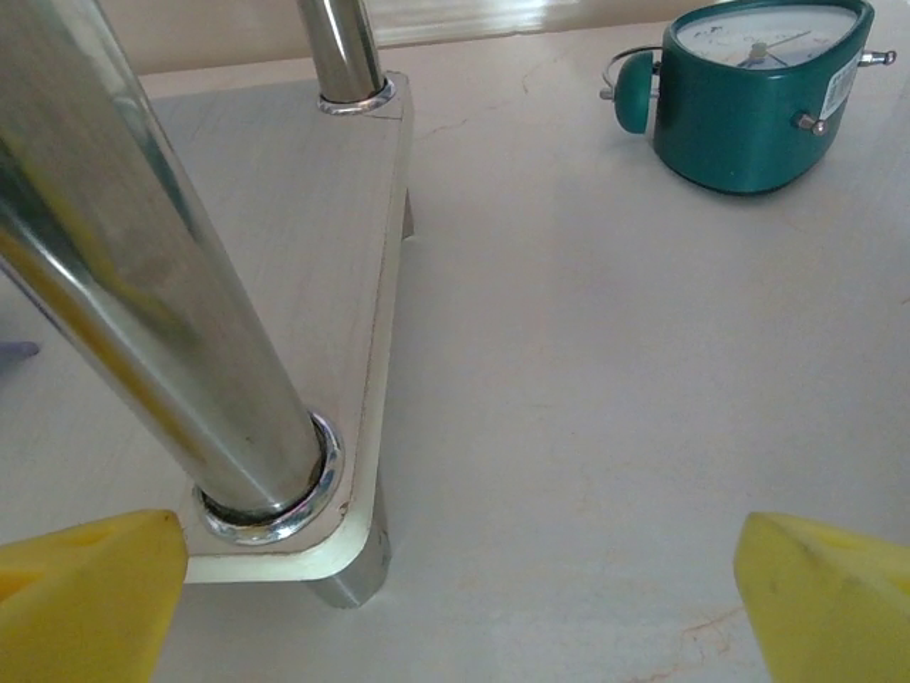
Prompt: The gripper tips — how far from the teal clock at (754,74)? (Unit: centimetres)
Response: My estimate: 21.1 centimeters.

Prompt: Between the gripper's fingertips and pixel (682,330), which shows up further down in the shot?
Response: In the shot, the gripper's fingertips appear further down.

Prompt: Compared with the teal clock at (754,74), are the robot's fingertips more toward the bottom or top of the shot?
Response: The robot's fingertips are closer to the bottom edge than the teal clock at (754,74).

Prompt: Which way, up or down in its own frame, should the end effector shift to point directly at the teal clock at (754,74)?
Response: Shift up.

